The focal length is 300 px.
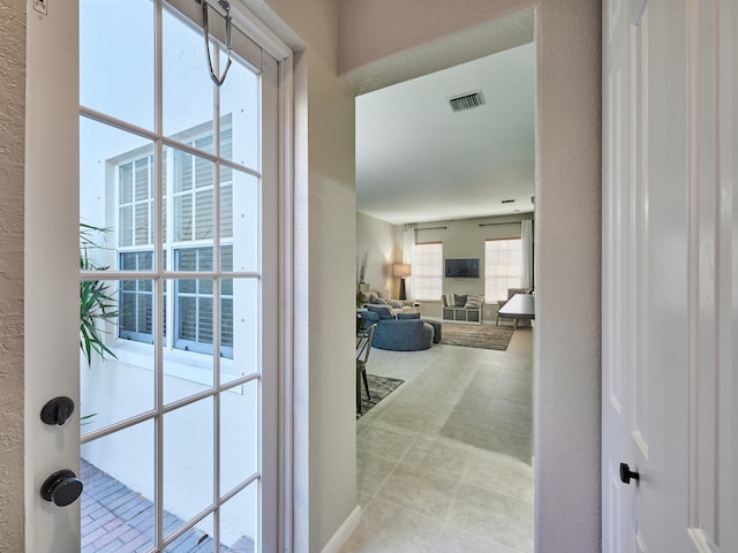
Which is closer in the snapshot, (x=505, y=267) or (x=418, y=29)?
(x=418, y=29)

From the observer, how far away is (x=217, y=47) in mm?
1011

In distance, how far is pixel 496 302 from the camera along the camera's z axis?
810 cm

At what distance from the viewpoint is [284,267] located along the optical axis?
1.28 meters

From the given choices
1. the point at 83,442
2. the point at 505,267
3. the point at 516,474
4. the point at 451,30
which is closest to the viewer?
the point at 83,442

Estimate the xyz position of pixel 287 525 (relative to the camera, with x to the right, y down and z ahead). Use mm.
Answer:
(-345, 1060, 1281)

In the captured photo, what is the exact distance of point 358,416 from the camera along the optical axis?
9.25 ft

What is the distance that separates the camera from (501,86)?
2.35 m

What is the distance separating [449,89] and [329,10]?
4.36 feet

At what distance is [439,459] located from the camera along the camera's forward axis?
2.20 meters

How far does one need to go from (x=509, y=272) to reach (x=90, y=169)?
8539mm

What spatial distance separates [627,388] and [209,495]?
1263mm

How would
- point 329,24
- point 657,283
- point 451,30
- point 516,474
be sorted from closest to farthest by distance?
point 657,283 → point 451,30 → point 329,24 → point 516,474

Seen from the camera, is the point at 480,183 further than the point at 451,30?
Yes

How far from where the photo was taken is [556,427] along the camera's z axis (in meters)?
0.97

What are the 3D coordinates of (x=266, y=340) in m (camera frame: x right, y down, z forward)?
(-0.41, 0.26, 1.22)

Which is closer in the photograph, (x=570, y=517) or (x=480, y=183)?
(x=570, y=517)

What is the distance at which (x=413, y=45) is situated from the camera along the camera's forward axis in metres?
1.23

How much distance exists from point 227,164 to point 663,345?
1.24m

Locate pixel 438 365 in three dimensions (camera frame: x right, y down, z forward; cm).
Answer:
(103, 132, 445)

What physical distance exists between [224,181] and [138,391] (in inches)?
27.6

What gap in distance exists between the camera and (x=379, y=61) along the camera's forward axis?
1.32m

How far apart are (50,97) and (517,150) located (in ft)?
13.2
